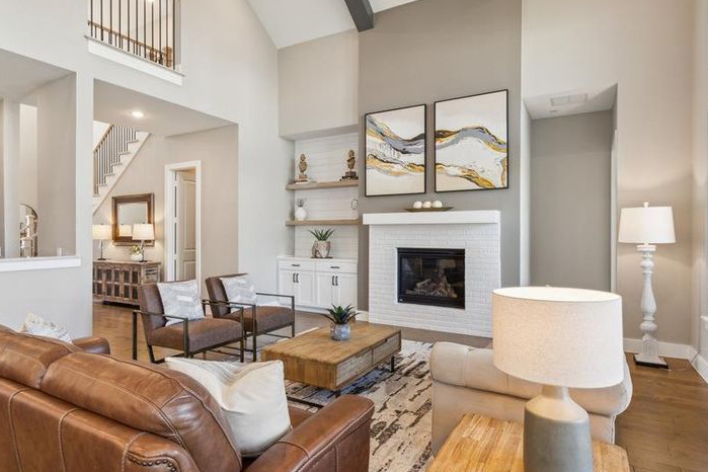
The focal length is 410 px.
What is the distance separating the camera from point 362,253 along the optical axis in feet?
19.5

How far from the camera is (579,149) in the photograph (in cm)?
544

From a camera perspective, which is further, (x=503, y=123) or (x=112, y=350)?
(x=503, y=123)

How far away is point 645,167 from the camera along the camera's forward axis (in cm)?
434

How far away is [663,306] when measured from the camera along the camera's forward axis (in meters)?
4.29

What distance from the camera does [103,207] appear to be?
25.3 feet

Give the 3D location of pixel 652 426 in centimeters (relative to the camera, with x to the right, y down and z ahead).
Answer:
(190, 122, 271)

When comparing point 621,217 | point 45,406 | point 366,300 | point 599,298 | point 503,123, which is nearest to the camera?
point 45,406

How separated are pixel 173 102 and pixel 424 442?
4566 millimetres

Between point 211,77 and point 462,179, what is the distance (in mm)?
3558

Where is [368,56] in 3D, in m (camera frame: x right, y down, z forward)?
(0.19, -2.55, 5.85)

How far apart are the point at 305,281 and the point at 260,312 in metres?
2.29

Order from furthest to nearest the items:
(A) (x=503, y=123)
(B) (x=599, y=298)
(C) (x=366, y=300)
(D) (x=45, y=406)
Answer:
(C) (x=366, y=300)
(A) (x=503, y=123)
(B) (x=599, y=298)
(D) (x=45, y=406)

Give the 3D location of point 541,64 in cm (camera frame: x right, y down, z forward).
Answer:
(215, -198, 483)

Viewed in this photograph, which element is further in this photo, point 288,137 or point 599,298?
point 288,137

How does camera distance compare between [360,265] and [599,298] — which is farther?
[360,265]

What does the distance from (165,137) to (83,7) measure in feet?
8.92

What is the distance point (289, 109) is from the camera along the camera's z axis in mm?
6500

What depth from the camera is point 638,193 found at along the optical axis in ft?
14.3

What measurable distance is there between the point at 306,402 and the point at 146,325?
1.79 meters

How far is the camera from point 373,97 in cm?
582

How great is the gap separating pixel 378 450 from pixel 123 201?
6839mm

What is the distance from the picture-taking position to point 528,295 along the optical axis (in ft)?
4.76
